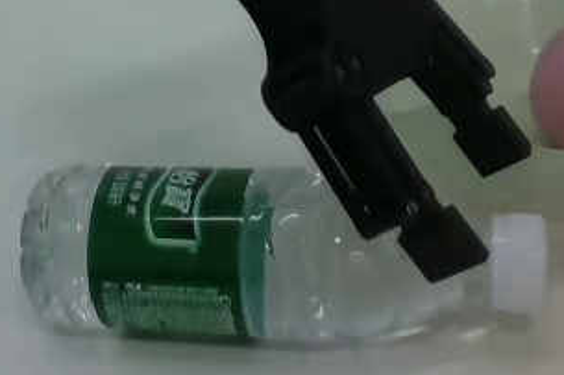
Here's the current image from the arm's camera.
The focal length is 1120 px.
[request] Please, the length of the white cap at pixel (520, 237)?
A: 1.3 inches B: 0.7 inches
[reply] A: 1.3 inches
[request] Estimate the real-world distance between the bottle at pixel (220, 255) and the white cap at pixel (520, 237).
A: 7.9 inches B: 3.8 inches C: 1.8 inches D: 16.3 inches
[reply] B: 3.8 inches
